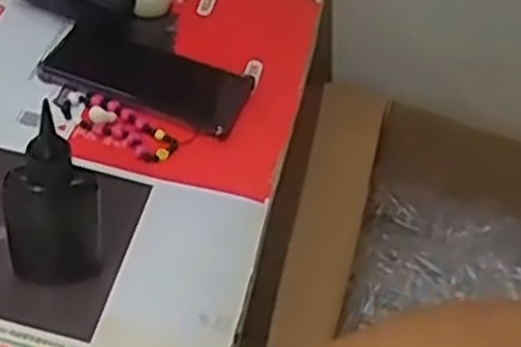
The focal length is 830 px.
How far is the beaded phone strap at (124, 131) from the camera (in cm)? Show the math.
Opposite edges: (55, 101), (177, 149)
Actual span parallel to the image plane ≈ 10.1 cm
Span in the image = √((177 − 55)² + (149 − 101)²) = 131 px
Distance from the camera = focal length × actual span ÷ span in the image = 830 × 10.1 ÷ 131 = 64.0 cm
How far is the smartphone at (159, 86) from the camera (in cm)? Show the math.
Opposite edges: (57, 45), (243, 107)
Actual span parallel to the image plane ≈ 16.1 cm
Span in the image = √((243 − 57)² + (107 − 45)²) = 196 px
Distance from the camera = focal length × actual span ÷ span in the image = 830 × 16.1 ÷ 196 = 68.2 cm
